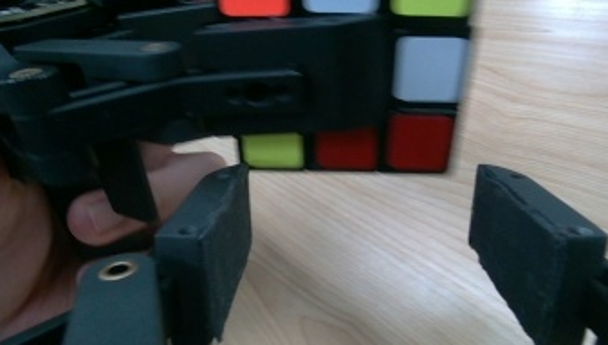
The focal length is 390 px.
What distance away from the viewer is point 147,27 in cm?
11.3

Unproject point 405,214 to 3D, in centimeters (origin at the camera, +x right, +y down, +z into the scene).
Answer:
(5.8, 2.4, 22.1)

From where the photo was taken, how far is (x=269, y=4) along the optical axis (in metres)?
0.074

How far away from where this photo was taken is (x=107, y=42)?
0.073 m

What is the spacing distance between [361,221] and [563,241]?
153 millimetres

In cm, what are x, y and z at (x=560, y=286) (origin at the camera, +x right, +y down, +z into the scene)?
(5.6, 2.5, 8.2)

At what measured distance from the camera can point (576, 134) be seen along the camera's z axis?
0.702 feet

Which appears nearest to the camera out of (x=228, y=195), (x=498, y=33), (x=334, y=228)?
(x=228, y=195)

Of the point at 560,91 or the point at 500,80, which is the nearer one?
the point at 560,91

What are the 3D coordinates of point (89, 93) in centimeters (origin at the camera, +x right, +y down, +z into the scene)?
(-3.3, -1.2, 6.3)

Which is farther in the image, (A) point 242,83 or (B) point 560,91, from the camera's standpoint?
(B) point 560,91

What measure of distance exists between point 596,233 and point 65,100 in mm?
101

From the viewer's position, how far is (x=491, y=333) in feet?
0.522

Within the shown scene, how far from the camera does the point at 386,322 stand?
180 mm

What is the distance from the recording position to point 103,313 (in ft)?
0.227

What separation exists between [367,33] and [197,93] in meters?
0.029

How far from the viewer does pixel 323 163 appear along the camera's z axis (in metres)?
0.101

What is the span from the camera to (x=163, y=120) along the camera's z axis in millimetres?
65

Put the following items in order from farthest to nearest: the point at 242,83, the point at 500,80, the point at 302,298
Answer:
1. the point at 500,80
2. the point at 302,298
3. the point at 242,83

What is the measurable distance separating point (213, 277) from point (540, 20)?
340 millimetres

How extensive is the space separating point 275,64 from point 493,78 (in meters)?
0.262

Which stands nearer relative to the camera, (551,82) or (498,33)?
(551,82)

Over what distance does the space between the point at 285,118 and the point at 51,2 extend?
3.39 inches
